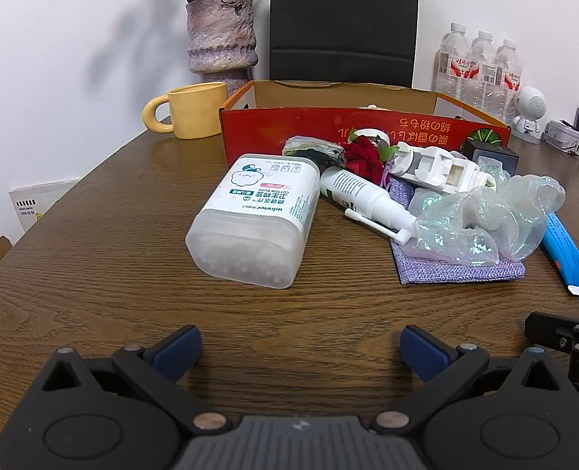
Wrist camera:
which of the spot at <357, 380> and the spot at <232, 218> does the camera see from farther away
(1) the spot at <357, 380> (2) the spot at <232, 218>
=> 2
At what distance from the camera does the spot at <493, 52> appear?
(1) 31.3 cm (2) 47.8 cm (3) 72.9 cm (4) 20.6 cm
=> 2
Depth of the spot at <339, 395> from the viewer?
(1) 12.7 cm (2) 24.0 cm (3) 45.4 cm
=> 1
What depth would a depth sensor at the camera report for the spot at <345, 184>?
(1) 12.7 cm (2) 24.5 cm (3) 6.6 cm
=> 2
